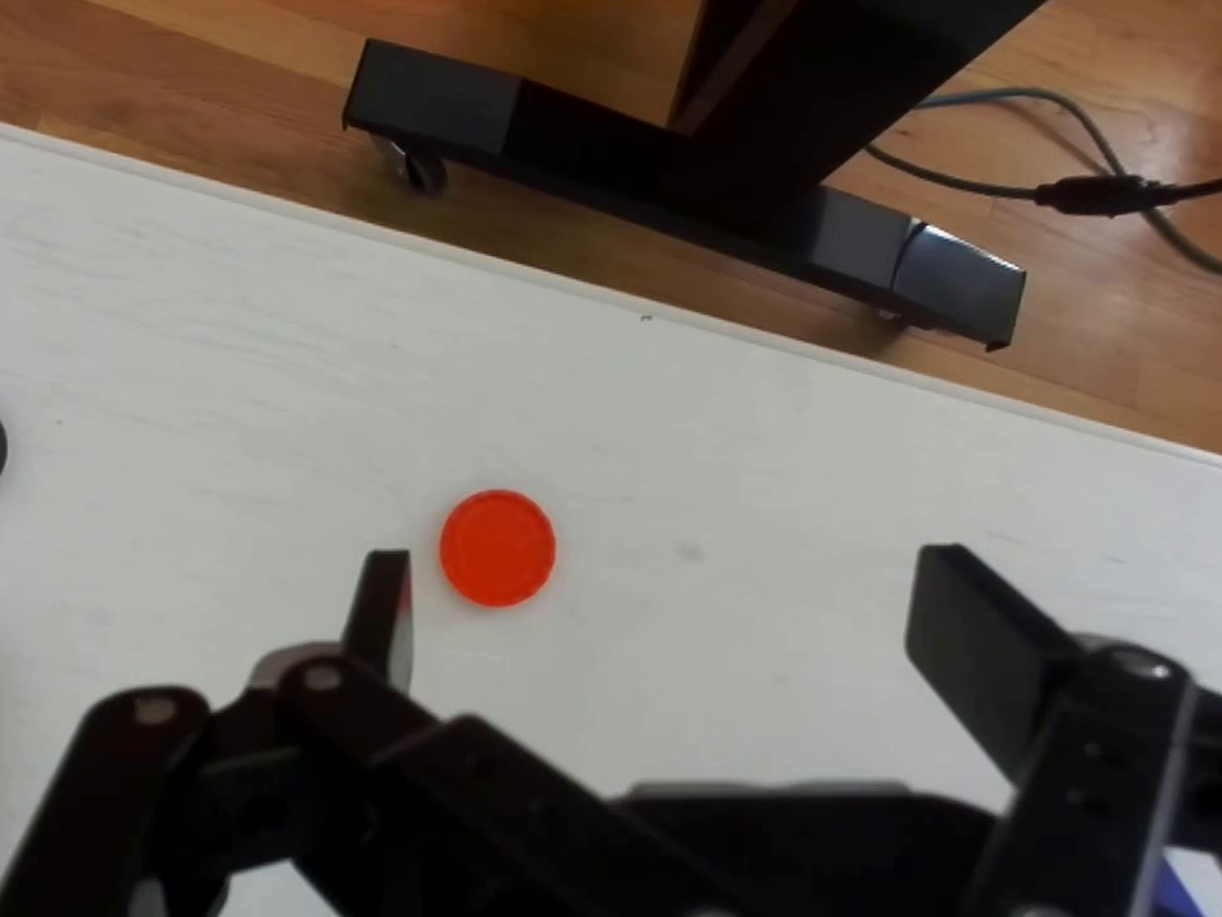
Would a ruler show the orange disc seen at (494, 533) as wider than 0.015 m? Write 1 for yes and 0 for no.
1
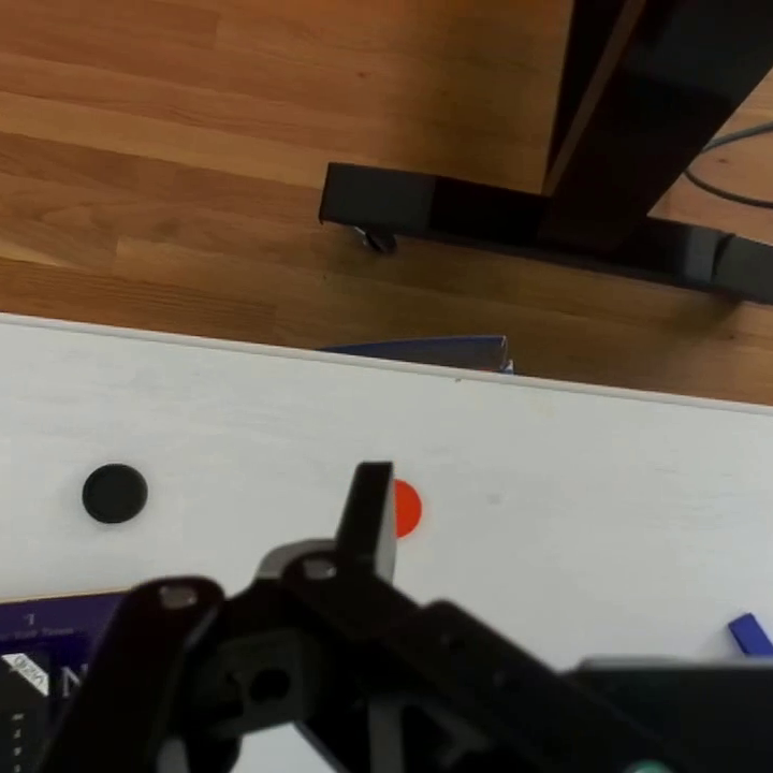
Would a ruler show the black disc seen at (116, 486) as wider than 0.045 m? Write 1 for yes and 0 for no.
0
